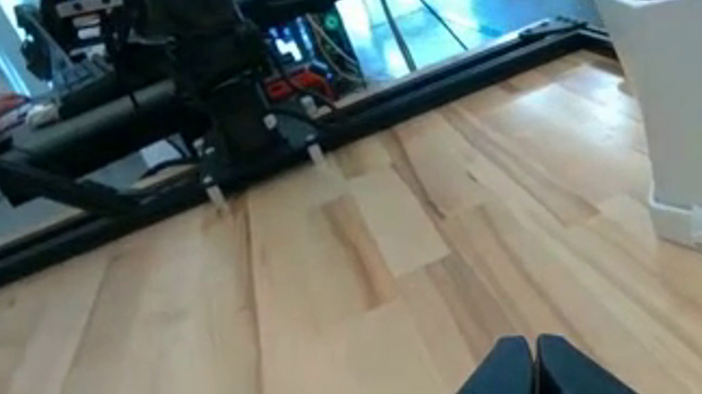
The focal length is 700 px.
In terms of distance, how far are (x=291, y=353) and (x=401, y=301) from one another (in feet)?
0.240

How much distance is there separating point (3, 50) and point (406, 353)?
595.3 cm

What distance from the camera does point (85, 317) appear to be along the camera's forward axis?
1.960 feet

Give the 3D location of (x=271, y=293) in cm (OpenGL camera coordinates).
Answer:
(-5.4, -6.9, -51.1)

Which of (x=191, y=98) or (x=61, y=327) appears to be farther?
(x=191, y=98)

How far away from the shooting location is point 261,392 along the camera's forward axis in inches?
15.94

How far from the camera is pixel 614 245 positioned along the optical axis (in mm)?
397

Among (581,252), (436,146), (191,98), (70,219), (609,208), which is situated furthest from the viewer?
(70,219)

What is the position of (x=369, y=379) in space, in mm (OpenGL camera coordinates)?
(11, -98, -375)

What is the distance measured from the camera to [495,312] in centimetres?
38.4

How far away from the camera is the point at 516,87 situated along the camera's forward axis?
0.719 meters

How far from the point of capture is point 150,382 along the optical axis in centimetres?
46.3

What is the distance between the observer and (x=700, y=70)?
0.304 m

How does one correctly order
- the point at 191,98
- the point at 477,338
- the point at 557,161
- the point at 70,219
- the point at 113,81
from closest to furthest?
the point at 477,338, the point at 557,161, the point at 191,98, the point at 70,219, the point at 113,81

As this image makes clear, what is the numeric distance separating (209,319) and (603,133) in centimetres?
33.2

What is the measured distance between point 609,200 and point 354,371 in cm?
20.2

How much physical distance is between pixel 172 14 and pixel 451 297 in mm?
292

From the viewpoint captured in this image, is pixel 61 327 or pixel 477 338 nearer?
pixel 477 338

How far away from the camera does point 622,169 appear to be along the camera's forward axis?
47.6 cm

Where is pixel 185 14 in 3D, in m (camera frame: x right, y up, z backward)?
(-0.116, 0.131, -0.544)

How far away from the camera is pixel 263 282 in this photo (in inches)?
20.91

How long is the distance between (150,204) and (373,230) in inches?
11.77

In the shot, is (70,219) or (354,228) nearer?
(354,228)
